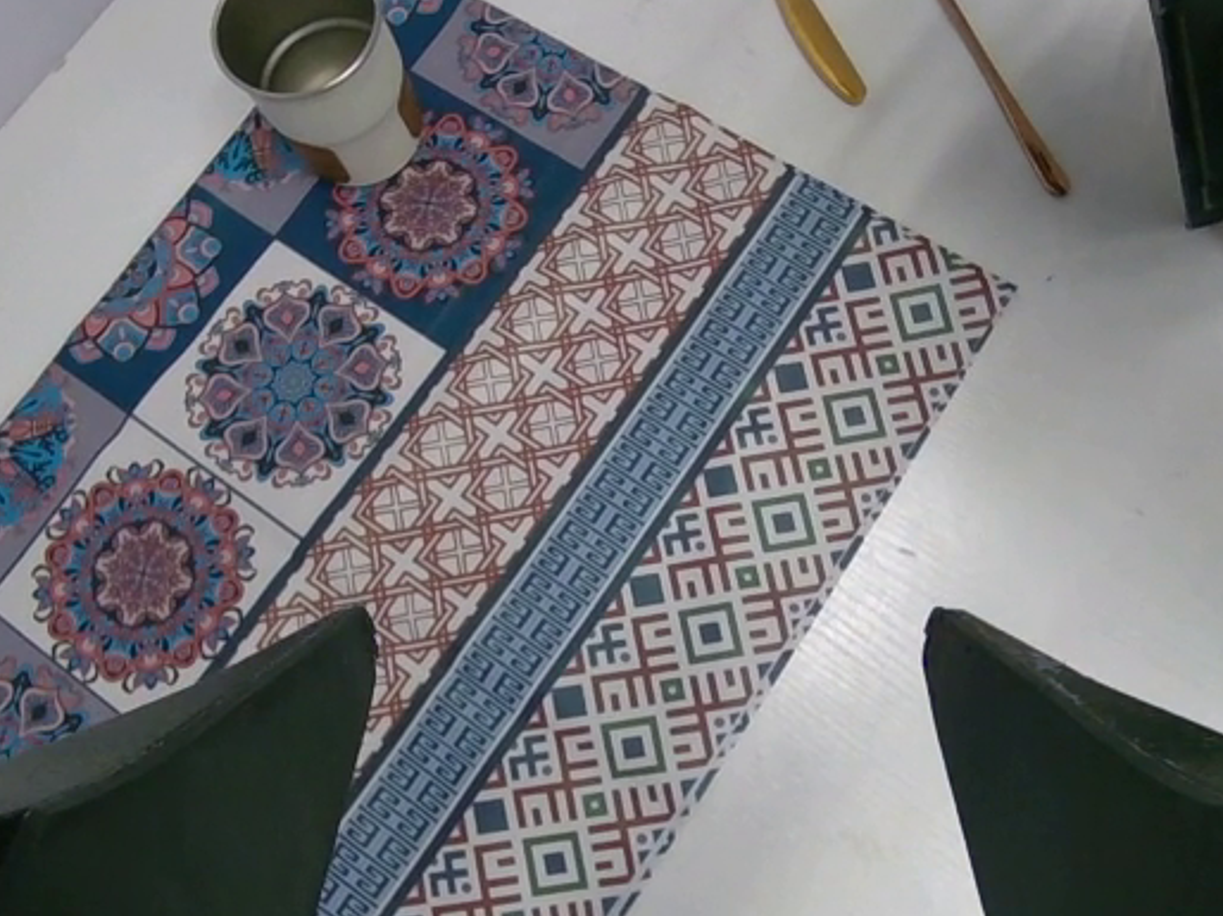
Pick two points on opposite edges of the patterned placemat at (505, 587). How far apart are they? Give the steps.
Physical size ≈ 39.0 cm
Opposite edges: (84, 319), (738, 736)
Apparent size = √((738 - 84)² + (736 - 319)²) = 776 px
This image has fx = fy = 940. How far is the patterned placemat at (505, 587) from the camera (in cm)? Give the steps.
Distance from the camera = focal length × physical size / apparent size = 940 × 39.0 / 776 = 47.2 cm
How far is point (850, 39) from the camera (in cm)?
48.6
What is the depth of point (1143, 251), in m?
0.453
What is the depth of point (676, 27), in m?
0.494
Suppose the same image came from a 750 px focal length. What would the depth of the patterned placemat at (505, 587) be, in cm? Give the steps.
Distance from the camera = focal length × physical size / apparent size = 750 × 39.0 / 776 = 37.7 cm
